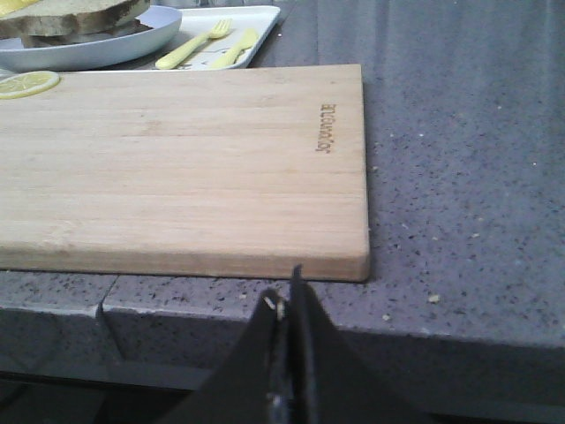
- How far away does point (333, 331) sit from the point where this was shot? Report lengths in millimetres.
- The depth is 89 millimetres.
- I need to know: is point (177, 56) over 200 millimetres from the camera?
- Yes.
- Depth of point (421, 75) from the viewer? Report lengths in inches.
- I'd estimate 15.2 inches.
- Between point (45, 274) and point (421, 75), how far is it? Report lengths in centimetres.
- Best guess: 32.9 centimetres.
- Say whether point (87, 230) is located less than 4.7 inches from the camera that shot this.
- No.
